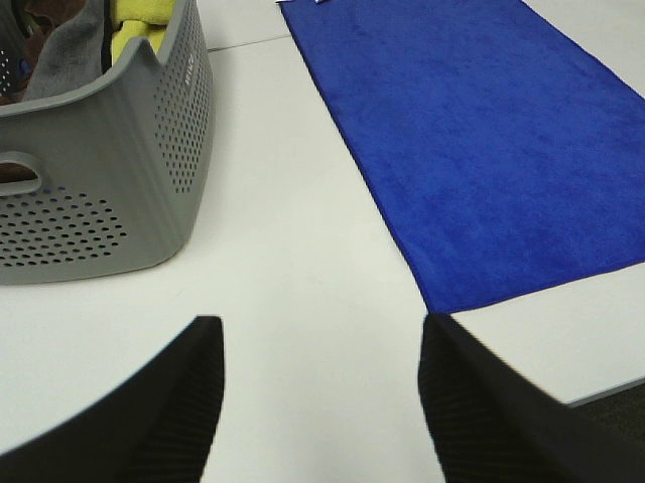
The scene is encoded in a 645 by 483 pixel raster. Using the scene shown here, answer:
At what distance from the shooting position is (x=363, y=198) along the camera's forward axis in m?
0.487

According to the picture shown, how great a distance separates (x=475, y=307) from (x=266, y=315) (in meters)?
0.169

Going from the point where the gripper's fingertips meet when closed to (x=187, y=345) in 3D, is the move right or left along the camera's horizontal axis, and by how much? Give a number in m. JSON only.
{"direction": "left", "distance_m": 0.026}

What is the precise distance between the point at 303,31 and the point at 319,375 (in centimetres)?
50.0

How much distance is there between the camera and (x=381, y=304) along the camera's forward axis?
1.340 ft

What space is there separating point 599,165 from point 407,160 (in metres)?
0.187

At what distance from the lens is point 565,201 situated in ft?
1.542

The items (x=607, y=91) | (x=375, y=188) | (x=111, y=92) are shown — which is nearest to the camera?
(x=111, y=92)

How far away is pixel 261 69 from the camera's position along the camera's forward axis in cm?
64.5

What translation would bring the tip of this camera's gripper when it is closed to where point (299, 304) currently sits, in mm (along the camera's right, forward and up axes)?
(-17, 292, -39)

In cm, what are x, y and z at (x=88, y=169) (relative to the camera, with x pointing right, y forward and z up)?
(-15.8, 34.1, 3.4)

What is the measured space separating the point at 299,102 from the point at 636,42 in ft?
1.426

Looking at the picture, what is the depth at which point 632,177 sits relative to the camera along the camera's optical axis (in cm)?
48.6

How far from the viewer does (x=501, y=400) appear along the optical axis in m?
0.080

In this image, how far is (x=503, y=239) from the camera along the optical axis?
44.5 cm

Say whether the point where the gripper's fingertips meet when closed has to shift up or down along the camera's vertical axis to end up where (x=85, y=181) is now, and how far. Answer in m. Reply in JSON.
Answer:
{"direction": "up", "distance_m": 0.058}

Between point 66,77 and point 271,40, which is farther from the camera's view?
point 271,40

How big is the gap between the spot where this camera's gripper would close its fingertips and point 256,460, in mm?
255

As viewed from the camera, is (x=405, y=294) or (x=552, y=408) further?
(x=405, y=294)

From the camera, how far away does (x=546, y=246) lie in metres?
0.438

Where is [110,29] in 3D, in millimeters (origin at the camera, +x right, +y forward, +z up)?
(-197, 471, 179)

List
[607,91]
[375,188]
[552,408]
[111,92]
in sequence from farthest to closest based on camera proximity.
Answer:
[607,91] > [375,188] > [111,92] > [552,408]

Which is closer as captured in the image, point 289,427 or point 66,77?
point 289,427

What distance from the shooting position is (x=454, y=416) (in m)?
0.097

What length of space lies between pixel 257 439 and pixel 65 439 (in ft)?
0.990

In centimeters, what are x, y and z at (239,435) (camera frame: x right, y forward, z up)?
(-5.6, 34.7, -15.0)

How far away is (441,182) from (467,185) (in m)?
0.024
